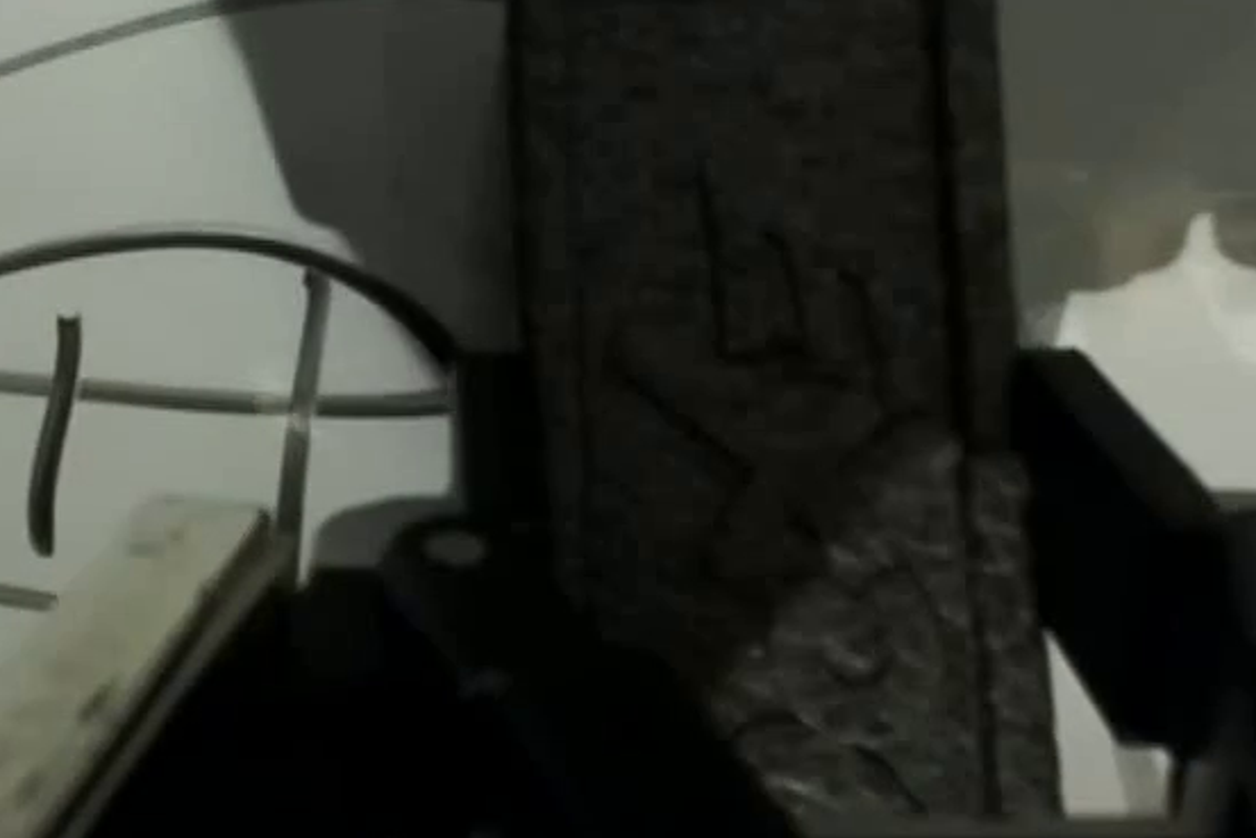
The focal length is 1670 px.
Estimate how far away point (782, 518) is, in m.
0.151
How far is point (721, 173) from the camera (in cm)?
15.6
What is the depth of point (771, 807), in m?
0.090
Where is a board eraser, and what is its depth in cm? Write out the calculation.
Location: (752, 219)
Edge pixels: (535, 393), (1014, 353)
Size in pixels = √((1014 − 535)² + (393 − 353)²) = 481 px
Physical size ≈ 4.5 cm
Depth = focal length × physical size / size in pixels = 1670 × 4.5 / 481 = 15.6 cm
